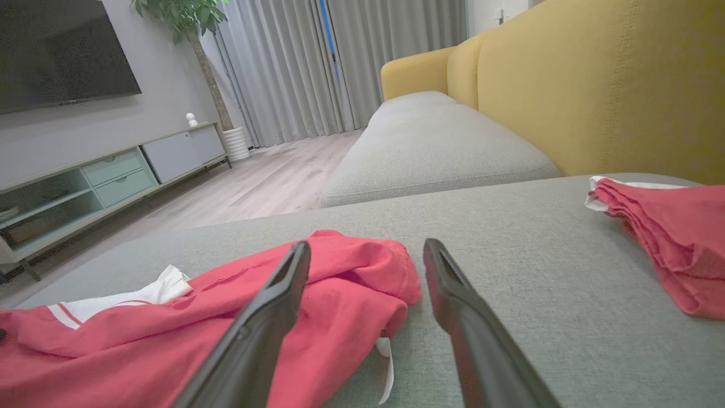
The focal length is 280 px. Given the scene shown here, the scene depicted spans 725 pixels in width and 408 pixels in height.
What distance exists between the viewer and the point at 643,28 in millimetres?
396

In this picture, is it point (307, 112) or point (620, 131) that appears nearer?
point (620, 131)

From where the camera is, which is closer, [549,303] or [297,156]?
[549,303]

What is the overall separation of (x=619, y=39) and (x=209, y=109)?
3685mm

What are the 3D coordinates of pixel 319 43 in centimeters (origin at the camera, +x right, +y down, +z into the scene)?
(-51.1, -216.2, 327.1)

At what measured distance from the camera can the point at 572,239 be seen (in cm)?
26.7

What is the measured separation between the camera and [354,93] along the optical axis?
11.393ft

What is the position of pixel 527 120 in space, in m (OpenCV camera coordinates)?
(0.465, -0.301, 0.782)

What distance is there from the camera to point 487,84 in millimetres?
1193

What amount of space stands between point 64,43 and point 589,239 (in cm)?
296.2

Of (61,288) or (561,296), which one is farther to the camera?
(61,288)

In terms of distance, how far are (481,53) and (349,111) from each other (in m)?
2.50

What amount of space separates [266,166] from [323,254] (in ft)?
8.95

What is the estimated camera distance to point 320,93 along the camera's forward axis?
3.53 metres

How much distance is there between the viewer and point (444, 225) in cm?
33.1

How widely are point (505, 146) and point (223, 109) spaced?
10.950 feet

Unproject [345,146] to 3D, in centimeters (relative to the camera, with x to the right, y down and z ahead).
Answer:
(-17.2, -80.4, 280.5)

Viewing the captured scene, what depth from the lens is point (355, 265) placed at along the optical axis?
0.718ft

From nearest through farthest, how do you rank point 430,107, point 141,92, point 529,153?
point 529,153 → point 430,107 → point 141,92

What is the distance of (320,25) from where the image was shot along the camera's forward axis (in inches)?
125.28

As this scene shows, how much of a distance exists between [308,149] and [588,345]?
3.10 m

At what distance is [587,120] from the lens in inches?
20.01

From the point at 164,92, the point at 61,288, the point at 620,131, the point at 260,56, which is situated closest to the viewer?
the point at 61,288
